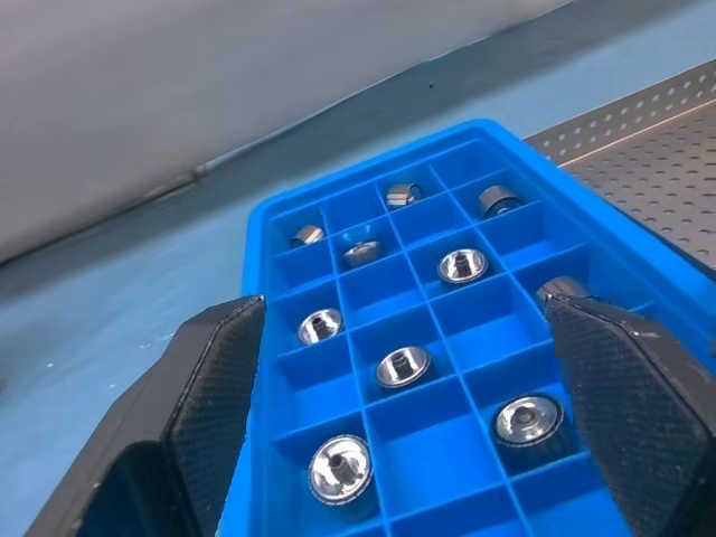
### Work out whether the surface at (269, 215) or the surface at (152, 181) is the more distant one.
The more distant is the surface at (152, 181).

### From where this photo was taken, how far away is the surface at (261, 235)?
Roughly 14.3 inches.

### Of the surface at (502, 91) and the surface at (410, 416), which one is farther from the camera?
Probably the surface at (502, 91).

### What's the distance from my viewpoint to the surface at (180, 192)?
That's 27.1 inches.

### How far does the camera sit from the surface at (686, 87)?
The depth is 15.1 inches.

